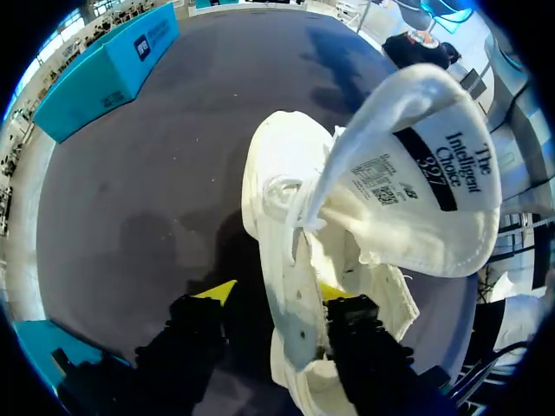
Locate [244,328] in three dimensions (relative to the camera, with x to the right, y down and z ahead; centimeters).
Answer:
(-3.0, 11.2, 15.0)

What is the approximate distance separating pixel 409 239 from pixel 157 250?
0.679 feet

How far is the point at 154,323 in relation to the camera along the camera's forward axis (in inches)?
5.41

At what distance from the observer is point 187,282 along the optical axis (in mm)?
155

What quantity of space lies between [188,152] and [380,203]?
0.200 meters

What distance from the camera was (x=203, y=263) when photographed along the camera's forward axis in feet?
0.531

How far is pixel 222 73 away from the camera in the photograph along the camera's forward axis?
23.2 cm

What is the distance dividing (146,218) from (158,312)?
0.102 meters

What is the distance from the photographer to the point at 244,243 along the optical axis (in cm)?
17.1

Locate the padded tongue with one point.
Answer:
(425, 173)

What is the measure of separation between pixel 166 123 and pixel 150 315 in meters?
0.241

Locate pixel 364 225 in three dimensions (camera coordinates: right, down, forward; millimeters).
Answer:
(45, 7, 86)

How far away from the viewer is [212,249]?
0.546 ft

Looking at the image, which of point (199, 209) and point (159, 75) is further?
point (159, 75)

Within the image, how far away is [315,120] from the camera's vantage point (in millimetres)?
218

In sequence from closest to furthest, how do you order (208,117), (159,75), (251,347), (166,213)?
(251,347) → (166,213) → (208,117) → (159,75)

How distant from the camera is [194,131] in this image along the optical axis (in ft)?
0.647
